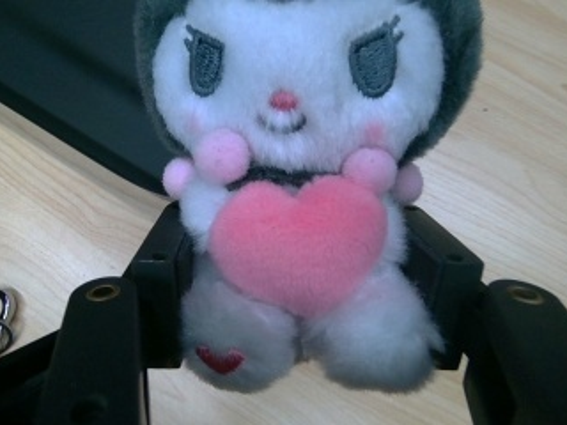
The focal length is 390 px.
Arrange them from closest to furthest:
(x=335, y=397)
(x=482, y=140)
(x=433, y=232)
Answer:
(x=433, y=232) < (x=335, y=397) < (x=482, y=140)

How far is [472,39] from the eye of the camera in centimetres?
6.3

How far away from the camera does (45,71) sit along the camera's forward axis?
0.823 ft

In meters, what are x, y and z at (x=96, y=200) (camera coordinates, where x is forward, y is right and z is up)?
(0.242, -0.122, 0.008)

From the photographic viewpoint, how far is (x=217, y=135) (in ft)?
0.205

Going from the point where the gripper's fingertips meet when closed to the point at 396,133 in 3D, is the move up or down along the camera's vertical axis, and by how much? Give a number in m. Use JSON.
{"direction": "up", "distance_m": 0.019}

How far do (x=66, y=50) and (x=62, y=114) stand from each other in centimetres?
4.5

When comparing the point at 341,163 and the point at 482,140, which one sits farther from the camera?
the point at 482,140

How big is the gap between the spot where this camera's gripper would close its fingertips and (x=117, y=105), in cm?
19.2

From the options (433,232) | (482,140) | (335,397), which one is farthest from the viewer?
(482,140)

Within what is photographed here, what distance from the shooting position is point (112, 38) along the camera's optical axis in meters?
0.254

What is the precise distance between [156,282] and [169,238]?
12 mm

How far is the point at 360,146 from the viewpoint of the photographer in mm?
63

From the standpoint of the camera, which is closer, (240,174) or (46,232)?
(240,174)

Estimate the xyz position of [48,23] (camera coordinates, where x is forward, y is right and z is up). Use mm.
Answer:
(255, -163, 131)

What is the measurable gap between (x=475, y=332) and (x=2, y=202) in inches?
11.02

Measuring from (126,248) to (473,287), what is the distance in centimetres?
21.3

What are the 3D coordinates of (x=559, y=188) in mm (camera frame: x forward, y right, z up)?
(248, 169, 15)

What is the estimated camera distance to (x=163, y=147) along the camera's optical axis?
0.246m

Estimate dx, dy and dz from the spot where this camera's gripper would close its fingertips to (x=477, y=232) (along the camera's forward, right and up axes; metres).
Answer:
(0.131, 0.117, -0.006)

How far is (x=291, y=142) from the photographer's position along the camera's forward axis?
0.206 ft

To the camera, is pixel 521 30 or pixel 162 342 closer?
pixel 162 342

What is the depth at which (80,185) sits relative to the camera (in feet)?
0.799

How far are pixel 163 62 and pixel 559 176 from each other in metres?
0.265

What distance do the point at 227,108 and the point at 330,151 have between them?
0.018 metres

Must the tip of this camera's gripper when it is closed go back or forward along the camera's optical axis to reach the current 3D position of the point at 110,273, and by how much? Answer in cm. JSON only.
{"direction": "forward", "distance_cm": 12.4}

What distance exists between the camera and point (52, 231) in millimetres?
240
